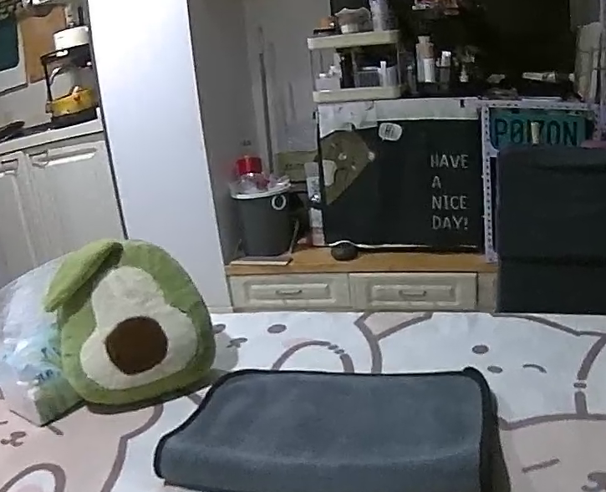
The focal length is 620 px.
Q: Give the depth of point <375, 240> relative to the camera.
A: Roughly 2.43 m.
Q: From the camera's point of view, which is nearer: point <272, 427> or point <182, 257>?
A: Point <272, 427>.
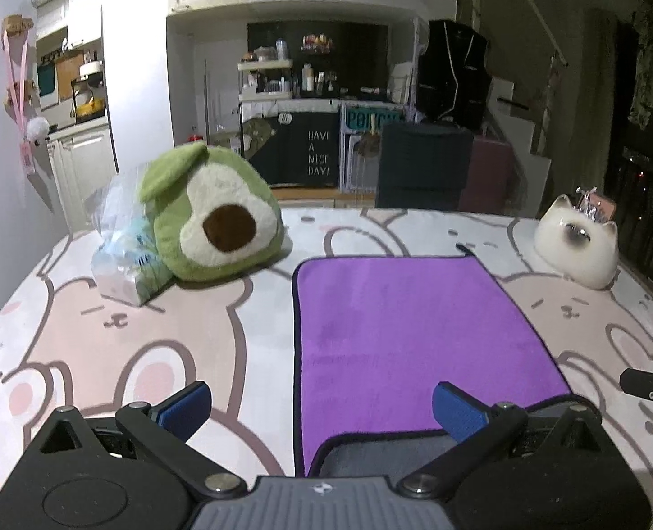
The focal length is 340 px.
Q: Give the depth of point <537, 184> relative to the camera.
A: Roughly 2.17 m.
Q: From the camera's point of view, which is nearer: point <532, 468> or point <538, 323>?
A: Point <532, 468>.
